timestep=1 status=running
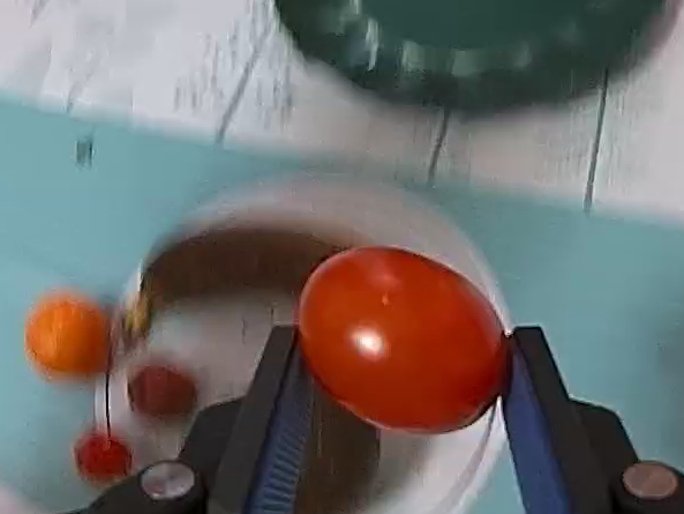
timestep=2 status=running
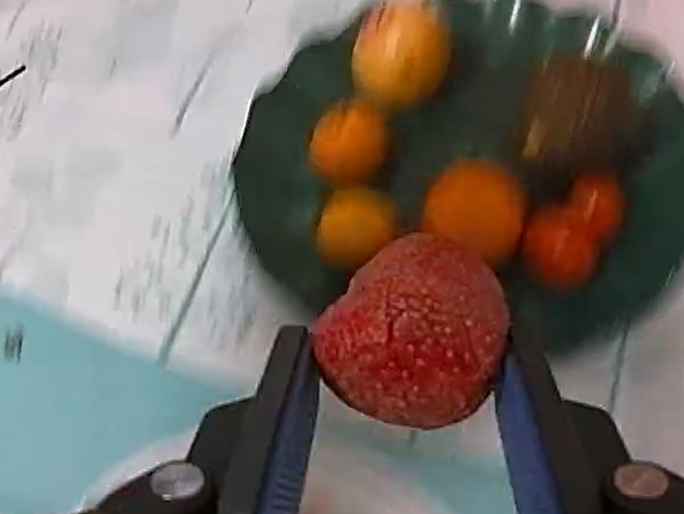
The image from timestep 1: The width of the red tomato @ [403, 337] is 3.5 centimetres.
